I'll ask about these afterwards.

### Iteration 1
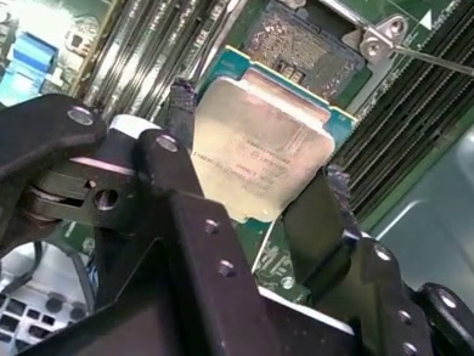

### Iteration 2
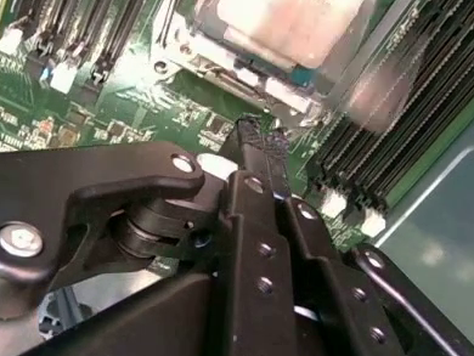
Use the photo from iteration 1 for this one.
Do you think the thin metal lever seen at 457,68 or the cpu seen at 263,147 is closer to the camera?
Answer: The cpu.
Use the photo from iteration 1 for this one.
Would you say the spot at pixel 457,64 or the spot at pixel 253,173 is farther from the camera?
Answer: The spot at pixel 457,64.

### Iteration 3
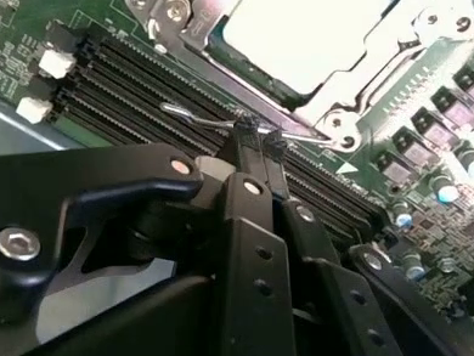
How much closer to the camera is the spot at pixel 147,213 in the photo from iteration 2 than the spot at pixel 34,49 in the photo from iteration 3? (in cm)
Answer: 6.4 centimetres.
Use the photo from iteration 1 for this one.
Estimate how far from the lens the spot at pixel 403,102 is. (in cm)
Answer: 22.9 centimetres.
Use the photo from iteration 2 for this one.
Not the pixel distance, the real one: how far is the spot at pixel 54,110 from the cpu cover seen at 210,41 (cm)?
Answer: 7.0 centimetres.
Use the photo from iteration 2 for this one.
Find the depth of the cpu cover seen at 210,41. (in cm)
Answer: 17.3 centimetres.
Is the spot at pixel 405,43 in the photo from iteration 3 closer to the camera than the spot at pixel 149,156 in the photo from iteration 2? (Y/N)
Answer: N.
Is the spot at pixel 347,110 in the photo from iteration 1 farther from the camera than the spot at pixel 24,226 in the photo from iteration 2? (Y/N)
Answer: Y.
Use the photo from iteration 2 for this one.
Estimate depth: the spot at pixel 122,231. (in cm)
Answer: 10.8 centimetres.
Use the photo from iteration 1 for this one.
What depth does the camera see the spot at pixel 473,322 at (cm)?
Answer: 11.1 centimetres.
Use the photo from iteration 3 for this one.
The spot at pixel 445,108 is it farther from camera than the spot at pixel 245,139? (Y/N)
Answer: Y.
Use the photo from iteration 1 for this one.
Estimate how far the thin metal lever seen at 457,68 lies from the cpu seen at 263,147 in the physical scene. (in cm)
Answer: 12.6 centimetres.
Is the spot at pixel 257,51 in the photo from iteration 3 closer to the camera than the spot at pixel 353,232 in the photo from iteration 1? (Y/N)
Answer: N.
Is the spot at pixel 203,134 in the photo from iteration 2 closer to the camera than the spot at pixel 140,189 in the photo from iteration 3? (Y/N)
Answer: N.
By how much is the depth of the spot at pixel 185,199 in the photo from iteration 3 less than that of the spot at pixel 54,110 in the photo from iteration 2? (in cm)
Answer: 8.0 centimetres.
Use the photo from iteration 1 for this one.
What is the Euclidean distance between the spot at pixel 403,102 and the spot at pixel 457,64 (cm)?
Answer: 2.7 centimetres.
